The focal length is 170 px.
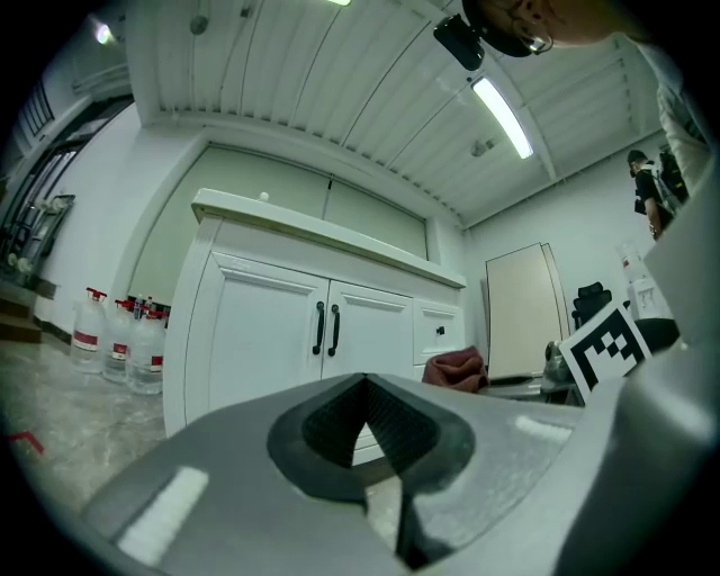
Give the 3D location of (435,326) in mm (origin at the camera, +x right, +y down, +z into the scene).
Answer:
(278, 140, 595)

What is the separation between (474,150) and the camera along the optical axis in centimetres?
140.2

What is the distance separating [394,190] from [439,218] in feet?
3.150

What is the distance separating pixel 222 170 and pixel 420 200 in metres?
2.731

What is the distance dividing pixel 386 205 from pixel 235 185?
2.019 m

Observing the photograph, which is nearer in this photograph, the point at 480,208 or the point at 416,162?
the point at 416,162

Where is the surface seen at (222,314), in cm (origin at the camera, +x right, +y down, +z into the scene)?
(-28.7, 5.2, 29.2)

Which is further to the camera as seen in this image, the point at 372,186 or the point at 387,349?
the point at 372,186

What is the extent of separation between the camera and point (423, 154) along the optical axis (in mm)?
1858

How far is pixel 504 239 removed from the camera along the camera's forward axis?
2281mm

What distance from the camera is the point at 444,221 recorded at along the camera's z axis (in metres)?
2.727

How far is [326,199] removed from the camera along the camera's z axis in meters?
1.943

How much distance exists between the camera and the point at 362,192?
7.382 feet

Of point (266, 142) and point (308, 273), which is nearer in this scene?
point (308, 273)

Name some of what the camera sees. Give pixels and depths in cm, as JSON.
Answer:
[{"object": "cabinet", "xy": [303, 338], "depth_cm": 36.9}, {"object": "cloth", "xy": [455, 369], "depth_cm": 15.6}]

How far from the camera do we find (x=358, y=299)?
45.9cm

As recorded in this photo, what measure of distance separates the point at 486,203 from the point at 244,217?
3.483 m

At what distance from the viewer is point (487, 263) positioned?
2242 mm
